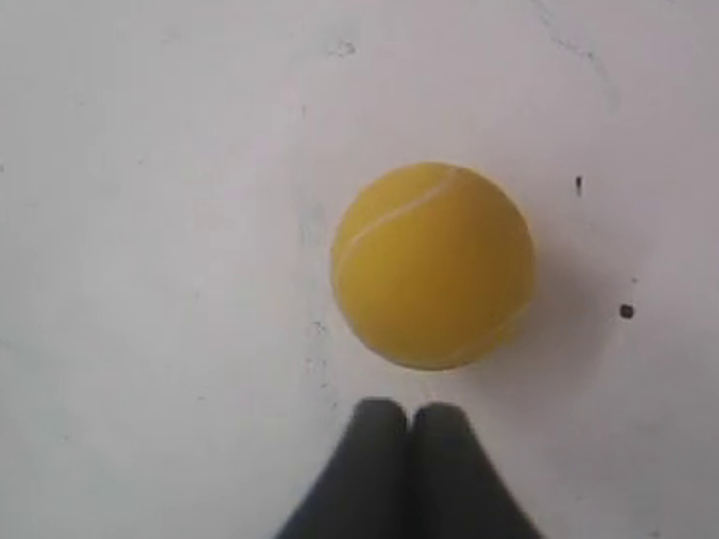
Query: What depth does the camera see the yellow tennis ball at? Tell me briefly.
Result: In this image, the depth of the yellow tennis ball is roughly 251 mm.
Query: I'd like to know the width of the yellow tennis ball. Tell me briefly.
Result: Edge to edge, the yellow tennis ball spans 57 mm.
